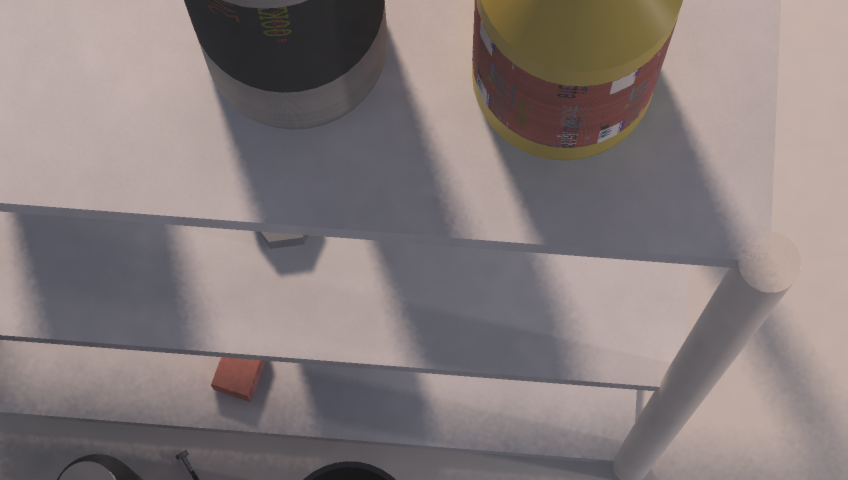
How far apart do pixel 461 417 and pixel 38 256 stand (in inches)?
12.29

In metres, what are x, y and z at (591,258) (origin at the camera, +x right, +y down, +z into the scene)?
(0.074, 0.008, 0.916)

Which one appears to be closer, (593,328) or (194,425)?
(593,328)

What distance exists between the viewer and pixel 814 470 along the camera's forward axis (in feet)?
3.780

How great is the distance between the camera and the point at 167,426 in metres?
1.154

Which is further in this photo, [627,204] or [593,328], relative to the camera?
[593,328]

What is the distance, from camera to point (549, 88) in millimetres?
601

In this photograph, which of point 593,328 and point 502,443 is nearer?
point 593,328

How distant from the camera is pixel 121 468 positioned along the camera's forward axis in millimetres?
1080

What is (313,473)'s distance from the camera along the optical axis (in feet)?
3.456

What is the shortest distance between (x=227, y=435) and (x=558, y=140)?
55.0 centimetres

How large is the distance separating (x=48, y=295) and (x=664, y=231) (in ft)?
1.142

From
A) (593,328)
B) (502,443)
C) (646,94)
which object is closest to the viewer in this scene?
(646,94)

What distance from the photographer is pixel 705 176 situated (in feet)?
2.197

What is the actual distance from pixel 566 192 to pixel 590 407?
49.5 centimetres

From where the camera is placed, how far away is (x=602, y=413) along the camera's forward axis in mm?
1149

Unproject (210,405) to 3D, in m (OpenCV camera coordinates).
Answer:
(-0.118, 0.091, 1.152)

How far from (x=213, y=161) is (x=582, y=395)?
1.691ft

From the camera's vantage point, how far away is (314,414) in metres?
1.150

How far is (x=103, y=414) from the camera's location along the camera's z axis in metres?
1.151

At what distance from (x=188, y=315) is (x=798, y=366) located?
404 millimetres

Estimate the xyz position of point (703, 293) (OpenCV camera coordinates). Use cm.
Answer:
(15.8, 3.0, 117.6)

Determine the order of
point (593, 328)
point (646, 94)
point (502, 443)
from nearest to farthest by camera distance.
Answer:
1. point (646, 94)
2. point (593, 328)
3. point (502, 443)
